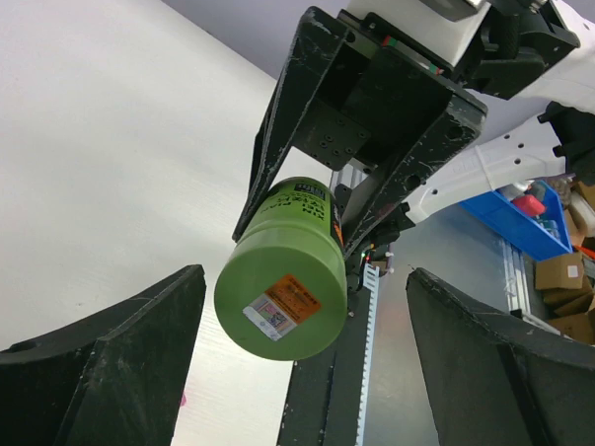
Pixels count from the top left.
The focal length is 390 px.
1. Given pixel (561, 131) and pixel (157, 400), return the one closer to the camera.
Pixel (157, 400)
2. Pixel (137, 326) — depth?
9.3 cm
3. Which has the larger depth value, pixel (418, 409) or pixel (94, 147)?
Pixel (418, 409)
